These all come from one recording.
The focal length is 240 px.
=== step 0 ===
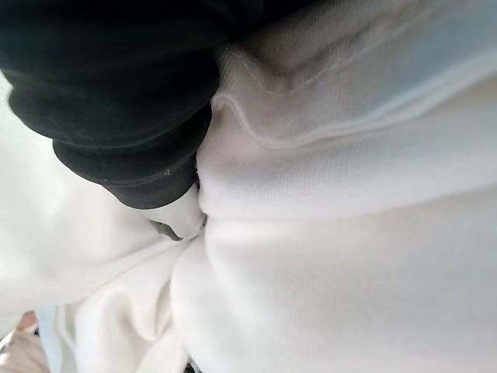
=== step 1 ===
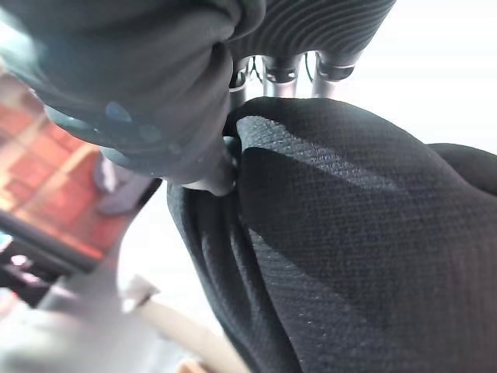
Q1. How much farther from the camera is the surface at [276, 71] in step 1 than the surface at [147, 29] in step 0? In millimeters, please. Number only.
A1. 72

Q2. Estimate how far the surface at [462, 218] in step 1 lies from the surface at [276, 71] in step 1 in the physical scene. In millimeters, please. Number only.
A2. 90

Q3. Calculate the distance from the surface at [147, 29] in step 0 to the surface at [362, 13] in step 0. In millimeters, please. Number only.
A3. 58

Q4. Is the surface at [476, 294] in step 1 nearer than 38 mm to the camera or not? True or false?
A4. false

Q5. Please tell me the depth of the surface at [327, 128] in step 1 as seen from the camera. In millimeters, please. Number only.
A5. 78

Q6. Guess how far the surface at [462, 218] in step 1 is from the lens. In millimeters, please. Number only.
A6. 67

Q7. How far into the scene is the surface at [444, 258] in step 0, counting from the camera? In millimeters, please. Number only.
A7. 73

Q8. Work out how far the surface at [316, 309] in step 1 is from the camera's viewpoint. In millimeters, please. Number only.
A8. 72

